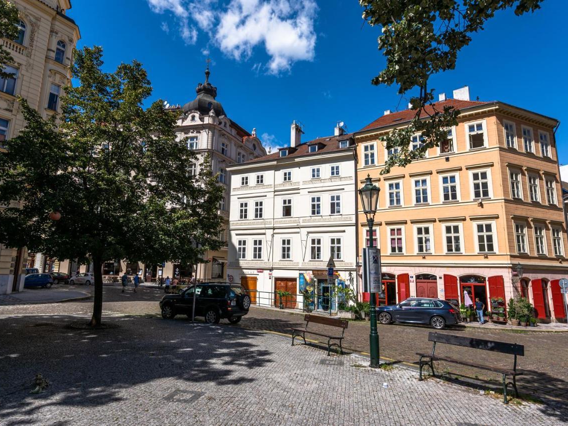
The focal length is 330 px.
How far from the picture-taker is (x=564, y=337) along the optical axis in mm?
17620

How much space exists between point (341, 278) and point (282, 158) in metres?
12.5

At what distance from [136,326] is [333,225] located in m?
18.5

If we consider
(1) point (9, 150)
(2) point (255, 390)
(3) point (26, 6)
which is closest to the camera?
(2) point (255, 390)

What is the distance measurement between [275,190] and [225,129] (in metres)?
19.0

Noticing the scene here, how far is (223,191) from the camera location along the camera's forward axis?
16561 millimetres

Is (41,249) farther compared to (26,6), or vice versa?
(26,6)

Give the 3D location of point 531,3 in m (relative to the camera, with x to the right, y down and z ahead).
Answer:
(3.93, -3.33, 5.42)

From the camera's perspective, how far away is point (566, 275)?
25188 mm

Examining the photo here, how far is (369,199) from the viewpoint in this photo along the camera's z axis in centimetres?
973

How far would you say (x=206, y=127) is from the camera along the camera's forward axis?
145ft

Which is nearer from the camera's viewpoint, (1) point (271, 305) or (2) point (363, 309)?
(2) point (363, 309)

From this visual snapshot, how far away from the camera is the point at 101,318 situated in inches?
537

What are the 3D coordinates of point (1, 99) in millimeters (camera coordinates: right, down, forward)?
(-20107, -8063, 22910)

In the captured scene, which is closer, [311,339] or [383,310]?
[311,339]

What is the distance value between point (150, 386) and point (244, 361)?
265 centimetres

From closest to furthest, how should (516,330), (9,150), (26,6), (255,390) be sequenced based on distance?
(255,390) → (9,150) → (516,330) → (26,6)

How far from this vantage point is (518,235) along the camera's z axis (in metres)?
23.5

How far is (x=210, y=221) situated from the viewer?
15490 mm

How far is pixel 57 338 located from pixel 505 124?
29734mm

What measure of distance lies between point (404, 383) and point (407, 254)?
1929cm

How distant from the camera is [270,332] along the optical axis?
44.1 ft

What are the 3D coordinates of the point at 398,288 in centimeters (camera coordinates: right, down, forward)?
(865, 569, 2536)
